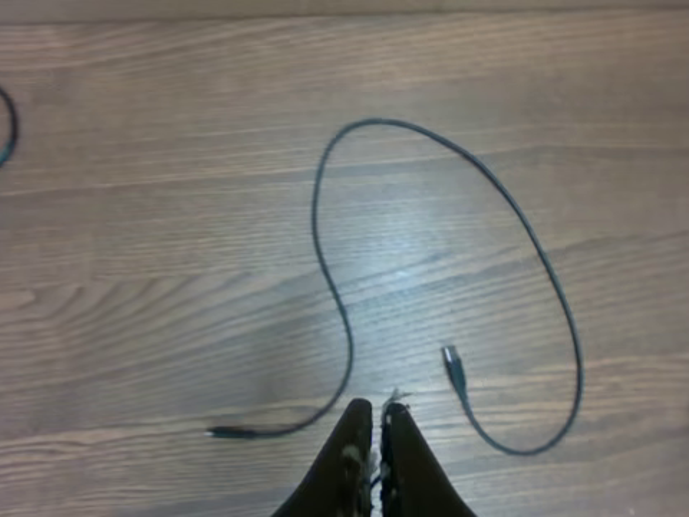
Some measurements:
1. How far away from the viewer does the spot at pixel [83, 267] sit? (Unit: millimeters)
About 433 mm.
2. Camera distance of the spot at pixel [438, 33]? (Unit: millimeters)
About 483 mm.
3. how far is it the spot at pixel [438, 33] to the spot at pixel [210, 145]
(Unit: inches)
About 10.3 in.
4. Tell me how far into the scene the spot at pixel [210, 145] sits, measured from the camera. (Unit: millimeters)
About 455 mm.
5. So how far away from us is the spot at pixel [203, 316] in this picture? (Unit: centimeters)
About 43.0 cm.
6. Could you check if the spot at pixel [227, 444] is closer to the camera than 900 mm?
Yes.
